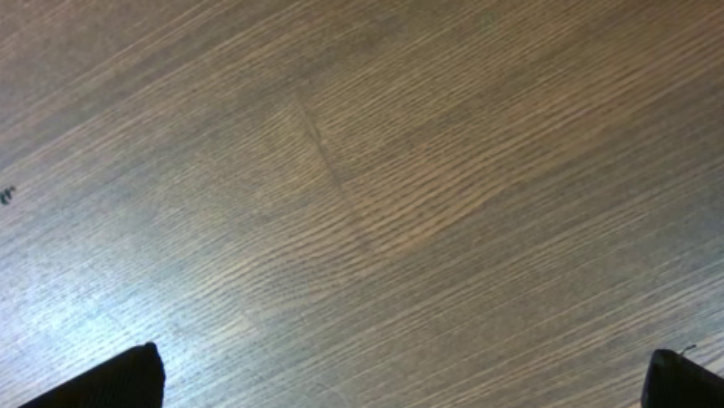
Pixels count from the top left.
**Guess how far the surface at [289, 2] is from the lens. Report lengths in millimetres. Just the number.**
274

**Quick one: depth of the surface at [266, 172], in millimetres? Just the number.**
272

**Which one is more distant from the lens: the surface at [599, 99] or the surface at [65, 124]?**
surface at [65, 124]

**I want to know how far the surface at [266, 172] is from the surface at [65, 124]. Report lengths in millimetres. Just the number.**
121

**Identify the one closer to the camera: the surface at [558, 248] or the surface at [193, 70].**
surface at [558, 248]

